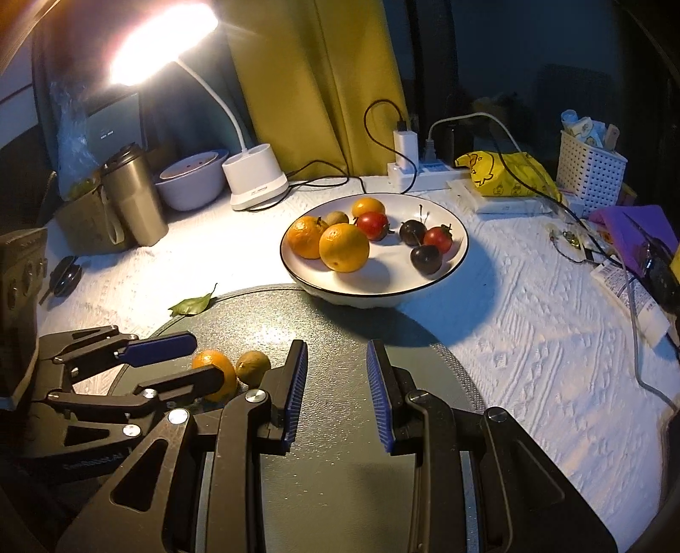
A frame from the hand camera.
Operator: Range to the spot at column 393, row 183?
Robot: I'd estimate 38.7 cm.
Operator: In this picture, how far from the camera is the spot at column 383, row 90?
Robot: Its depth is about 31.2 cm.
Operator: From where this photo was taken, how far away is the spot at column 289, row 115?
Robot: Maybe 36.6 cm.
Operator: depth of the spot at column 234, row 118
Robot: 34.5 cm or so.
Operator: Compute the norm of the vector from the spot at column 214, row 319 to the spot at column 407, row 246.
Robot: Just about 20.0 cm.
